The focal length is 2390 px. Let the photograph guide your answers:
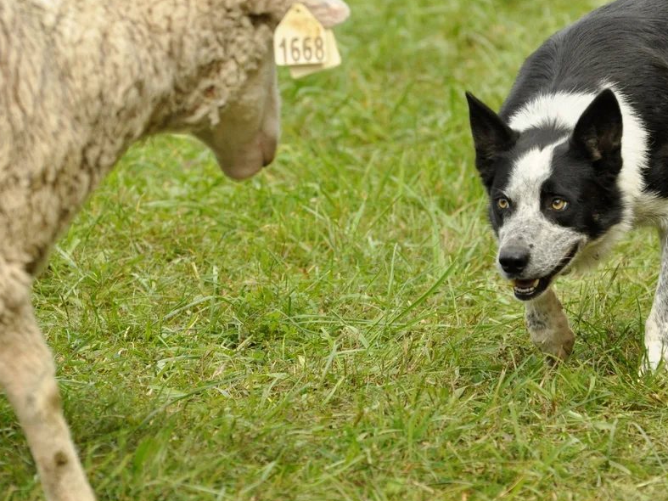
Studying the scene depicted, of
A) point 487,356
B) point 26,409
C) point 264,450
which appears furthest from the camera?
point 487,356

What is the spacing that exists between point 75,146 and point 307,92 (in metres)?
7.55

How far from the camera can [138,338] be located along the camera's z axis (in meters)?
9.11

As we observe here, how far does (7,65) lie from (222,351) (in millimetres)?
3149

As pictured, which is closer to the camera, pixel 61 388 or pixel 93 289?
pixel 61 388

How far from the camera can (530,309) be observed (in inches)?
347

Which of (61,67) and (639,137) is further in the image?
(639,137)

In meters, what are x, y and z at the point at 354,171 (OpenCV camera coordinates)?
(0.10, -0.40, 12.19)

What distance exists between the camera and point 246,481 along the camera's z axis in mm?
6984

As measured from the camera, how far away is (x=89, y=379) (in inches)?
327

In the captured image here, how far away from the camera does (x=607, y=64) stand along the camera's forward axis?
873 centimetres

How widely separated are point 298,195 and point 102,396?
353cm

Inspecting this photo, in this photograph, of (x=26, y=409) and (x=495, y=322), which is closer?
(x=26, y=409)

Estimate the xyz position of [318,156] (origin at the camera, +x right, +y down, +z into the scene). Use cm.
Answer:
(-8, -49, 1253)

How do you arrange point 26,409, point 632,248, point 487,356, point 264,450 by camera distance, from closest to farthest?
point 26,409, point 264,450, point 487,356, point 632,248

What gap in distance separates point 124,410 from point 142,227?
3331mm

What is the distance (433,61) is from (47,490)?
881cm

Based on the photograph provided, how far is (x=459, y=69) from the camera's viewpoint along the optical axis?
14.5 m

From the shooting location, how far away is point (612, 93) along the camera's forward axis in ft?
25.8

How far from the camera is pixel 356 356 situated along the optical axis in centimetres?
884

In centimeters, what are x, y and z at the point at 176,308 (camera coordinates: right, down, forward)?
(-63, 23, 961)

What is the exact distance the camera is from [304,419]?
7874mm

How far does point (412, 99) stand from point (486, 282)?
3579 mm
